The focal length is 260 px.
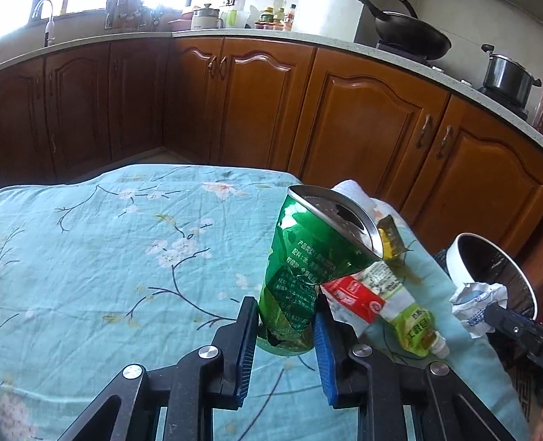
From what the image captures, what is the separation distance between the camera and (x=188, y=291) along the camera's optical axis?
232mm

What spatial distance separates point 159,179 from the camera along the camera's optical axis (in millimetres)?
381

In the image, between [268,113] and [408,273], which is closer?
[408,273]

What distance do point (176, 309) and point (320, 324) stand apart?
6.33 inches

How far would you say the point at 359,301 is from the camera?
18.5 cm

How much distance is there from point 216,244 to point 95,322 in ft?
0.52

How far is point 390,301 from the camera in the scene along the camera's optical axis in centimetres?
18.8

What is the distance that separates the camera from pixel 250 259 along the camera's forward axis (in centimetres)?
27.9

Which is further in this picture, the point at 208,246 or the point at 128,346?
the point at 208,246

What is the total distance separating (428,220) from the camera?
26.51 inches

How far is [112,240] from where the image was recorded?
0.27 metres

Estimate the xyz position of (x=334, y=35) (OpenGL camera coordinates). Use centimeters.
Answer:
(25.9, 81.7, -91.3)

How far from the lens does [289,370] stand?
18.4cm

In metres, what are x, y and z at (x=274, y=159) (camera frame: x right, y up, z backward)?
(0.009, 0.232, -0.970)

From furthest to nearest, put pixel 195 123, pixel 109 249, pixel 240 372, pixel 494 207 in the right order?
pixel 195 123 → pixel 494 207 → pixel 109 249 → pixel 240 372

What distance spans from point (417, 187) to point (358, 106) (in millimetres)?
297

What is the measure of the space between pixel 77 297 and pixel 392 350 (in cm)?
30.8

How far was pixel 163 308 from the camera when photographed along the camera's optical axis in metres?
0.21

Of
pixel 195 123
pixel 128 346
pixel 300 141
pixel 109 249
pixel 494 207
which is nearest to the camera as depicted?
pixel 128 346

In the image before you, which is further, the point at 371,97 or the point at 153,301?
the point at 371,97

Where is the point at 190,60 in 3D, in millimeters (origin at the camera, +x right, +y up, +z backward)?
(-404, 795, -1074)

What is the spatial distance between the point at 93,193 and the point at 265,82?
75.4cm

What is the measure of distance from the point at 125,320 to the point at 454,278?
1.296ft
